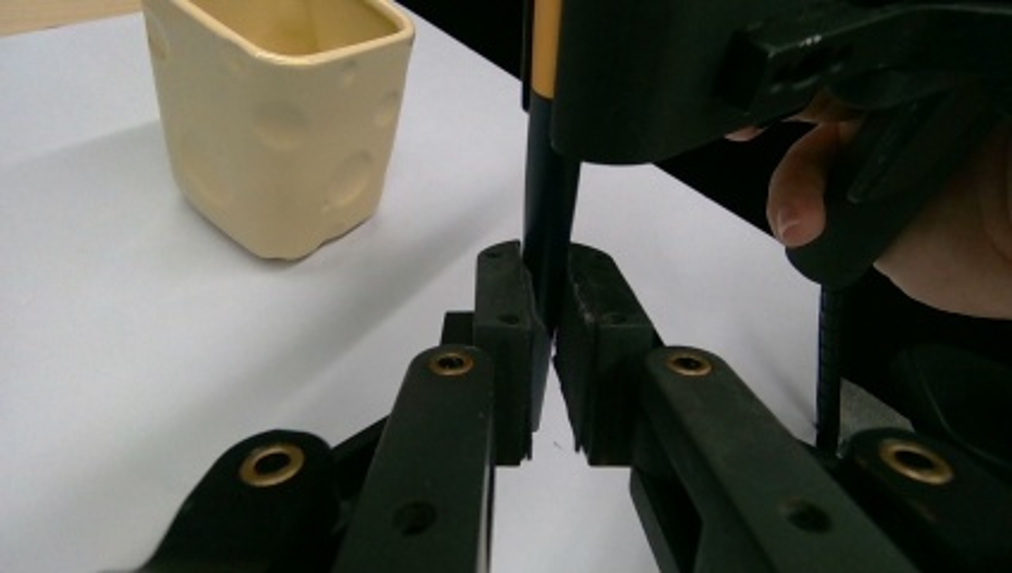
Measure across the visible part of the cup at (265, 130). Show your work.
Physical span ≈ 9.8 cm
Endpoints: (163, 130), (395, 130)
Span in the image = 395 - 163 = 232 px
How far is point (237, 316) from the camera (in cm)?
23.0
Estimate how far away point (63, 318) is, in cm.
20.5
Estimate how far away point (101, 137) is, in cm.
27.0
